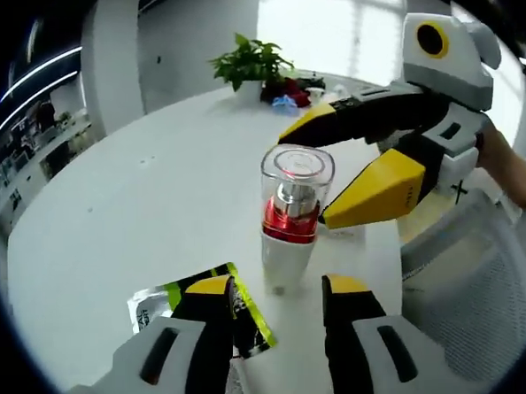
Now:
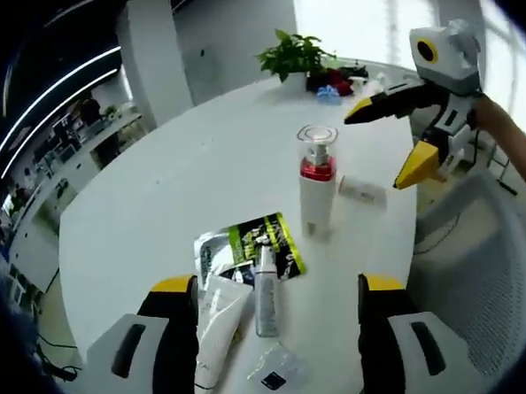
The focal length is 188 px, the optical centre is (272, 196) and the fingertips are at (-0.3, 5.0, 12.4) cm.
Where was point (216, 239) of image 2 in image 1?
[153, 299]
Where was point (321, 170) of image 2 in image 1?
[300, 225]
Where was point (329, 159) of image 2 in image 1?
[314, 209]
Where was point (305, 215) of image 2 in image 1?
[269, 273]
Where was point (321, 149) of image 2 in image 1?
[303, 192]
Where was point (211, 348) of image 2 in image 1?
out of view
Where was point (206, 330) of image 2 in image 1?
out of view
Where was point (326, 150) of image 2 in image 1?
[312, 195]
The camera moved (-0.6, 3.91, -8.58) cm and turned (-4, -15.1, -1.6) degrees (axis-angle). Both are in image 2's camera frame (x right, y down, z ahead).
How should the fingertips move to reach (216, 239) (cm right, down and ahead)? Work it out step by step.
Same point in image 1: (153, 299)
Lens distortion: too large to triangulate
Depth by eye ≈ 30.0 cm
Right of the camera ≈ -9.3 cm
Down from the camera ≈ 7.1 cm
Offset = (right, down, depth) − fingertips = (-9.3, 7.1, 30.0) − (-0.3, 5.0, 12.4) = (-9.0, 2.1, 17.6) cm
Between the fingers? no
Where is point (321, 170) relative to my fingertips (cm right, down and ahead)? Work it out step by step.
Same point in image 1: (300, 225)
Lens distortion: small
With the camera's turn undone = (300, 225) rotated by (4, 15.1, 1.6) degrees = (353, 215)
Shift in y = 215 − 170 = 45 px
Pixels from centre = 215 − 196 = 19 px
Depth = (focal length × move down − pixels from centre × move ahead) ÷ shift = (188 × 3.91 − 19 × (-8.58)) ÷ 45 = (735.08 − (-163.02)) ÷ 45 = 898.1 ÷ 45 = 20.0 cm
Right of the camera ≈ 5.4 cm
Down from the camera ≈ -2.9 cm
Offset = (right, down, depth) − fingertips = (5.4, -2.9, 20.0) − (-0.3, 5.0, 12.4) = (5.7, -7.9, 7.6) cm
Between the fingers? no
